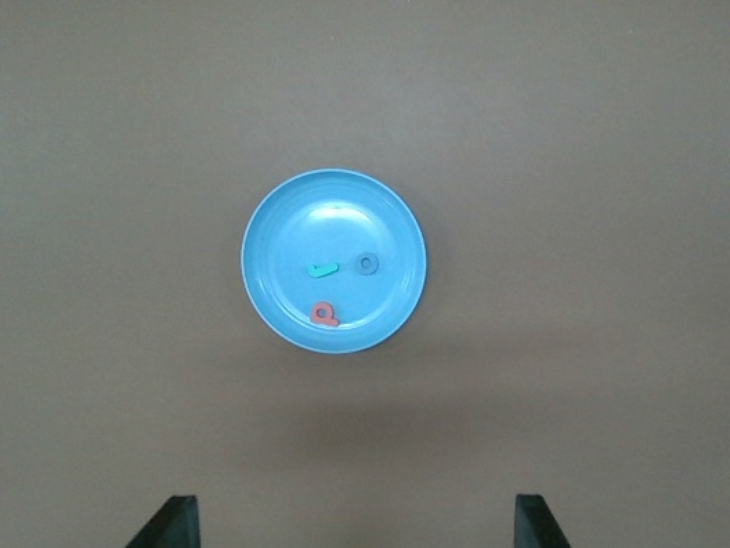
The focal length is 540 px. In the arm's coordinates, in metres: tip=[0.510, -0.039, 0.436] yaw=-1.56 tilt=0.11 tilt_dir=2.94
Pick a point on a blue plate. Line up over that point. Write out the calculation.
Blue plate: at (335, 245)
Going straight down, the gripper lands at: (392, 283)
Offset right in the picture ≈ -0.062 m
Offset up in the picture ≈ 0.042 m
Picture right, in the arm's axes = (cos(yaw), sin(yaw)) = (cos(-1.56), sin(-1.56)) = (0.011, -1.000)
Picture up, in the arm's axes = (-sin(yaw), cos(yaw)) = (1.000, 0.011)
Move = offset right × picture right + offset up × picture up = -0.062 × (0.011, -1.000) + 0.042 × (1.000, 0.011) = (0.041, 0.062) m
Target = tip + move = (0.510, -0.039) + (0.041, 0.062) = (0.551, 0.023) m
Length of the move = √(0.041² + 0.062²) = 0.074 m
Already lined up (within 0.02 m)? 0.074 ≥ 0.02, so no
